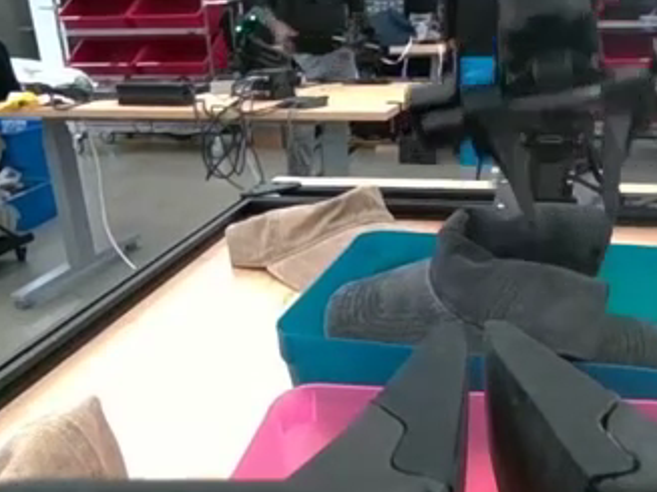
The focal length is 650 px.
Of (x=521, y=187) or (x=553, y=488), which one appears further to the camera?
(x=521, y=187)

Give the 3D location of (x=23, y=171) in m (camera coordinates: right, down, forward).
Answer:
(-1.490, -0.368, 3.435)

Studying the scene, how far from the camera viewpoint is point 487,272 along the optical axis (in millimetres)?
377

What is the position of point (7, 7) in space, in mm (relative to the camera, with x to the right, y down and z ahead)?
(-2445, -1843, 5348)

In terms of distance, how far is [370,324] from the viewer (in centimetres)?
41.1

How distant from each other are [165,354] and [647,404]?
1.190ft

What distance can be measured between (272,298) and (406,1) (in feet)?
14.428

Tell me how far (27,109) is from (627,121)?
7.981ft

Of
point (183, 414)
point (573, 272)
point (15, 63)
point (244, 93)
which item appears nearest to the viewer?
point (573, 272)

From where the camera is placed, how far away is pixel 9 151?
337.2 centimetres

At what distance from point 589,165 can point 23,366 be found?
1.374ft

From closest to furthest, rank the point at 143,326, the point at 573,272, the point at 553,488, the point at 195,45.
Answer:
the point at 553,488 → the point at 573,272 → the point at 143,326 → the point at 195,45

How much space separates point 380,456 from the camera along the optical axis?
63mm

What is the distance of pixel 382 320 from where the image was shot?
408 mm

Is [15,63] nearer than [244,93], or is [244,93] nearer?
[244,93]

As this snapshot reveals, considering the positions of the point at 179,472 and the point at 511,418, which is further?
the point at 179,472

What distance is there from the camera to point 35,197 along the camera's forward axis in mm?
3519

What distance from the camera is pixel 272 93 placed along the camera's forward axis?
7.928ft

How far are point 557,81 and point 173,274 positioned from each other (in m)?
0.445

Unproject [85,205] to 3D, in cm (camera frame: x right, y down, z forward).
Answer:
(-110.2, -18.5, 316.8)

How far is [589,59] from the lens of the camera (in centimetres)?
35.8

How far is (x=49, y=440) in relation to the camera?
324 millimetres

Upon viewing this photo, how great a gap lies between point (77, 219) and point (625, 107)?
3087 mm
